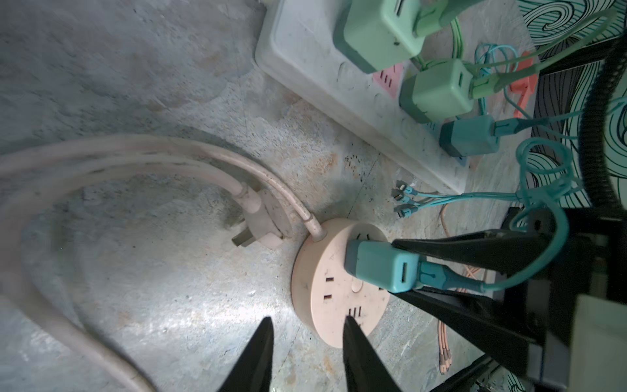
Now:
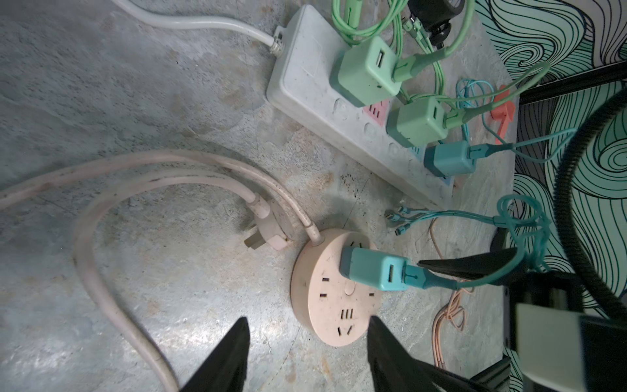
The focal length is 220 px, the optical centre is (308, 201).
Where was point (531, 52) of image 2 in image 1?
[559, 13]
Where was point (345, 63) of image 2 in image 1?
[353, 14]
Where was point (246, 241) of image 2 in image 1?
[234, 240]
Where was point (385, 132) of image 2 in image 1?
[398, 104]
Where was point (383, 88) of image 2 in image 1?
[401, 45]
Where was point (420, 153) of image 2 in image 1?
[435, 130]
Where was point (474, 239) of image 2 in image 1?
[484, 223]
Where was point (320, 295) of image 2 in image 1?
[324, 297]
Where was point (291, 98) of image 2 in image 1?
[285, 60]
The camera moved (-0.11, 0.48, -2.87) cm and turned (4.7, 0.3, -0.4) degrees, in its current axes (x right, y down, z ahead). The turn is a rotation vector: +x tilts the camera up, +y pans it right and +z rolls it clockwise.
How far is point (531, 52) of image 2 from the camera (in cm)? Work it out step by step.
In image 1: (559, 13)
Lens distortion: small, but non-square pixels can throw off triangulation
Depth ≈ 56.6 cm
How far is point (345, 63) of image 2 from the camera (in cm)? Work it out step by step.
In image 1: (353, 14)
Lens distortion: small, but non-square pixels can throw off triangulation
Depth ≈ 17.4 cm
